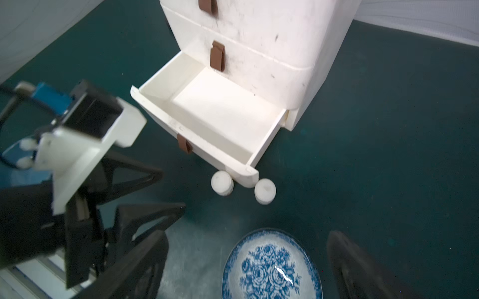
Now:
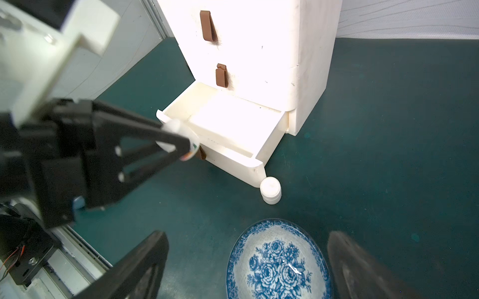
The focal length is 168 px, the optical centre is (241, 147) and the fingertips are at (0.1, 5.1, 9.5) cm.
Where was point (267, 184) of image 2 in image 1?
[262, 188]
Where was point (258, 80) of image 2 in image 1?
[263, 71]
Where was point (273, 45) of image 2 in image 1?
[290, 38]
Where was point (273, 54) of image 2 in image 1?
[287, 48]
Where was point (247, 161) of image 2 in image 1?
[242, 169]
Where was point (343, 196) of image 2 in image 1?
[333, 200]
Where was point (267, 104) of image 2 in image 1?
[268, 98]
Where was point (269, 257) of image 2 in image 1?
[260, 259]
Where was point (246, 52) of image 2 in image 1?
[253, 37]
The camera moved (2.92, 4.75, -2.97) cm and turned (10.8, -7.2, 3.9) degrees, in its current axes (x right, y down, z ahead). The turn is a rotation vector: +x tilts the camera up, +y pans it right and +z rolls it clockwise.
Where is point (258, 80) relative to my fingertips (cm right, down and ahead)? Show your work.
Match in image 1: (263, 71)
Lens distortion: small
With the camera's turn undone = (263, 71) rotated by (-10.8, 7.2, -3.9) degrees = (279, 103)
Shift in y = 103 - 80 = 23 px
Pixels from centre = 103 - 147 = -44 px
Depth = (focal length × move down - pixels from centre × move ahead) / shift = (168 × 4.75 - (-44) × (-2.97)) / 23 = (798 - 130.68) / 23 = 667.32 / 23 = 29.0 cm
Right of the camera ≈ 2.9 cm
Down from the camera ≈ -10.8 cm
From the fingertips = (right, down, depth) - fingertips = (2.9, -10.8, 29.0) - (0.1, 5.1, 9.5) = (2.8, -15.9, 19.5) cm
Between the fingers? no
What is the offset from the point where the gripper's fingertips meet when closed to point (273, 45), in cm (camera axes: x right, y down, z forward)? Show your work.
Match in image 1: (290, 38)
Lens distortion: small
With the camera's turn undone = (290, 38) rotated by (-10.8, 7.2, -3.9) degrees = (302, 72)
Shift in x = 302 - 273 = 29 px
Pixels from centre = 302 - 241 = 61 px
Depth = (focal length × move right - pixels from centre × move ahead) / shift = (168 × 2.92 - 61 × (-2.97)) / 29 = (490.56 - (-181.17)) / 29 = 671.73 / 29 = 23.2 cm
Right of the camera ≈ 4.3 cm
Down from the camera ≈ -13.1 cm
From the fingertips = (right, down, depth) - fingertips = (4.3, -13.1, 23.2) - (0.1, 5.1, 9.5) = (4.2, -18.2, 13.7) cm
Between the fingers? no
